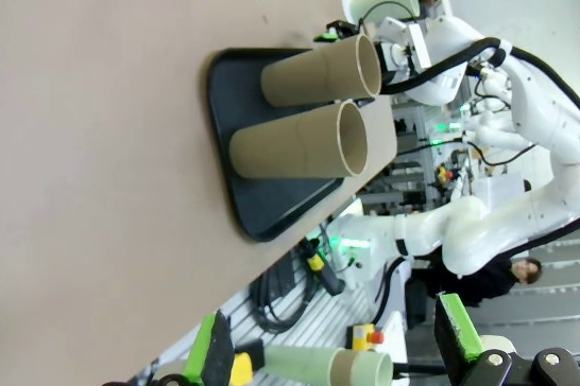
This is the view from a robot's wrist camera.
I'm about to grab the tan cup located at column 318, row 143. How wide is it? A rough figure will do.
3 inches.

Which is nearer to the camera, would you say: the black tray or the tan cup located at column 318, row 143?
The tan cup.

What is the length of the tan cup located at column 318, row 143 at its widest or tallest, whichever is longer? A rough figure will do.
7 inches.

